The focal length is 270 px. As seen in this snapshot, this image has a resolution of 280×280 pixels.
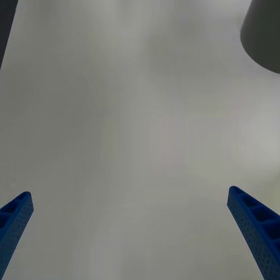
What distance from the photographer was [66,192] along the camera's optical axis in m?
0.365

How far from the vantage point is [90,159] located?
15.26 inches

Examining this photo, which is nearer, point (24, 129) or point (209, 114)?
point (24, 129)

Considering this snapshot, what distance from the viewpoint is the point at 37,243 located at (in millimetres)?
336

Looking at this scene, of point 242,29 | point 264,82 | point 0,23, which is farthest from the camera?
point 0,23

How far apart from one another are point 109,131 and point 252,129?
0.225 meters

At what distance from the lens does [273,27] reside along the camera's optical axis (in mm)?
409

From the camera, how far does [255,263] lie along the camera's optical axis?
347 mm

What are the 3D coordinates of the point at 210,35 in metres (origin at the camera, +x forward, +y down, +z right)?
(0.506, -0.204, 0.137)

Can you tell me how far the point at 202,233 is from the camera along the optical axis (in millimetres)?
358

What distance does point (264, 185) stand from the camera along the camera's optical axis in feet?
1.280

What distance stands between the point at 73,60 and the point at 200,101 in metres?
0.233

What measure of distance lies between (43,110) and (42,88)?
4.2 centimetres

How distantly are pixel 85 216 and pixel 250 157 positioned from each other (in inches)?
10.04

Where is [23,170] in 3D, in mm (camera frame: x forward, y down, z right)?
(372, 43, -165)

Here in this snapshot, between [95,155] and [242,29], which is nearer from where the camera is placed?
[95,155]

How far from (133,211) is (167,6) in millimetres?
416

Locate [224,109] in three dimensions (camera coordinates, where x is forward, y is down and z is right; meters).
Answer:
(0.439, -0.051, 0.140)

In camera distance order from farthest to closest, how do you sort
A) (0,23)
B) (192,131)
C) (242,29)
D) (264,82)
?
(0,23)
(242,29)
(264,82)
(192,131)

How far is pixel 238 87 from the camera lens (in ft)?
1.504

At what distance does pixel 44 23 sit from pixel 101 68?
0.157 m

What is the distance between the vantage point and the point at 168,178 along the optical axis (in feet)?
1.265

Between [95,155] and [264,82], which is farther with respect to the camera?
[264,82]
